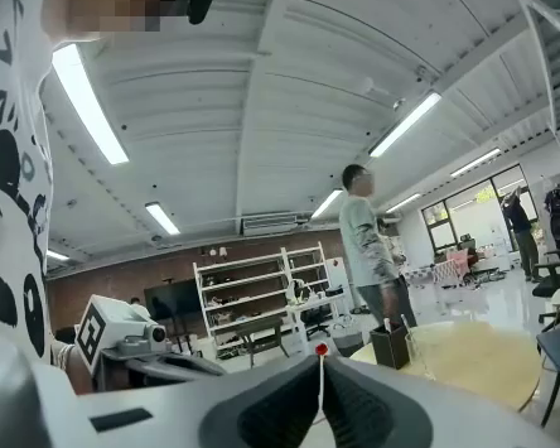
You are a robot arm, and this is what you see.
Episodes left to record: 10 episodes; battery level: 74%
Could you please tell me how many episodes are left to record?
10 episodes
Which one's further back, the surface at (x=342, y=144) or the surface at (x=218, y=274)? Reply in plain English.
Of the surface at (x=342, y=144) and the surface at (x=218, y=274), the one with the larger depth is the surface at (x=218, y=274).
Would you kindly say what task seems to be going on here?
The gripper seems to be held up in the room, but no clear task can be made out.
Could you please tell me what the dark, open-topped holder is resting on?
The round table
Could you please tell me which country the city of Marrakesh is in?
Morocco
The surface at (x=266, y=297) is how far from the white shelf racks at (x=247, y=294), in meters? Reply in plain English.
As the crow flies, the white shelf racks at (x=247, y=294) to the surface at (x=266, y=297) is 0.48 m.
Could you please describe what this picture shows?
A wide-angle view of a bright indoor workspace with a gripper in the foreground, a round table, white shelving and a few people standing around.
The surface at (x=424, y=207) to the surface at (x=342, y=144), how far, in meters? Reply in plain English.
Going straight from the surface at (x=424, y=207) to the surface at (x=342, y=144) covers 3.61 m.
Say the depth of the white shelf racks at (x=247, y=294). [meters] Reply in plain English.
The white shelf racks at (x=247, y=294) sits 4.54 m from the camera.
